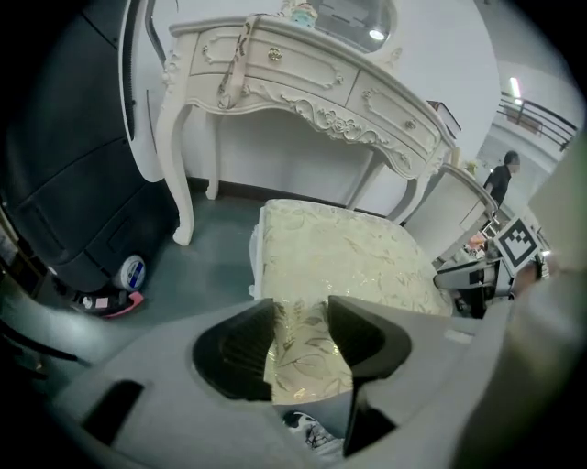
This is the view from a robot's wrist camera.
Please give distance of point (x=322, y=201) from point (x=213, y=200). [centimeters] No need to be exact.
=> 72 cm
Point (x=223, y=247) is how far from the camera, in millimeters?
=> 559 mm
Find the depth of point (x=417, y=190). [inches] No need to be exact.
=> 19 in
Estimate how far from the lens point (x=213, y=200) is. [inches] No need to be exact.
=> 29 in
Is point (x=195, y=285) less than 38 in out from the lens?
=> yep
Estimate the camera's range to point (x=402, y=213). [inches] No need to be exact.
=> 22 in
